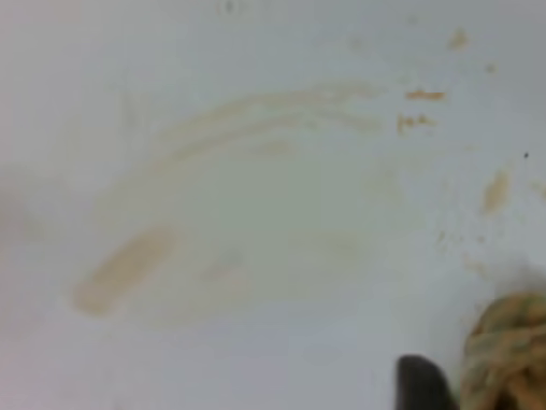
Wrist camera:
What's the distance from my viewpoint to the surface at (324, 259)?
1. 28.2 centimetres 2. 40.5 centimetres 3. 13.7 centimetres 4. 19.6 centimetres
2
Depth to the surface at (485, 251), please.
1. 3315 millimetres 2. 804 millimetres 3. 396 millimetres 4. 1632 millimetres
3
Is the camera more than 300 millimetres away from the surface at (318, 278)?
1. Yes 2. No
1
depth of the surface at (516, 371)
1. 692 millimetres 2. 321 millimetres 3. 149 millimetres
2
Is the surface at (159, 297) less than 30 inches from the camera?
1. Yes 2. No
1
